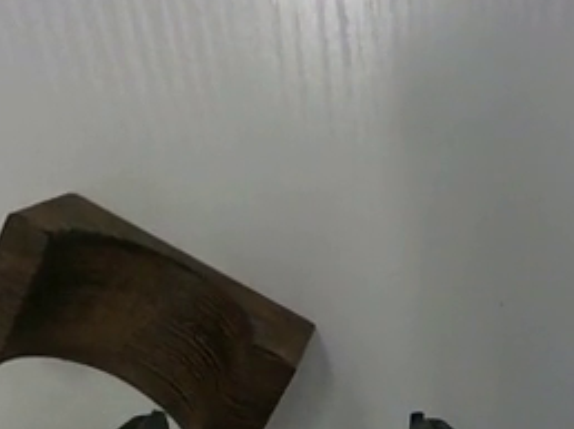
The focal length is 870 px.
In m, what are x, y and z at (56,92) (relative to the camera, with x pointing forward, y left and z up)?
(0.185, 0.047, 0.024)

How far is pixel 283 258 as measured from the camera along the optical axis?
0.598ft

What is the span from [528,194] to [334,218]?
39 mm

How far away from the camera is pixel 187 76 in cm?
18.0

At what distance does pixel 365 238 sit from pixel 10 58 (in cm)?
8.1

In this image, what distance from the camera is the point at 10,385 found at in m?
0.198

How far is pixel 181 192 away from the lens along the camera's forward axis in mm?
184

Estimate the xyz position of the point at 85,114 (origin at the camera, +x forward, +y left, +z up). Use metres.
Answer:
(0.185, 0.041, 0.020)

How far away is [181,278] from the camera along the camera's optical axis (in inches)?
6.97

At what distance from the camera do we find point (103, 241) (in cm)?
17.3

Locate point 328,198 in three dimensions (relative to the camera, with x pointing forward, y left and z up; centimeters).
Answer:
(17.9, -0.8, 0.3)

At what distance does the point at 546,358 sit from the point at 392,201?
46mm

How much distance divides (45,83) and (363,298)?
0.258ft

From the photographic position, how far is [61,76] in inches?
7.27

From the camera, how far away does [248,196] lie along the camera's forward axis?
0.596 feet

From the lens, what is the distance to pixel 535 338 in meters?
0.176

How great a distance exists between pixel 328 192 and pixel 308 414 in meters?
0.049
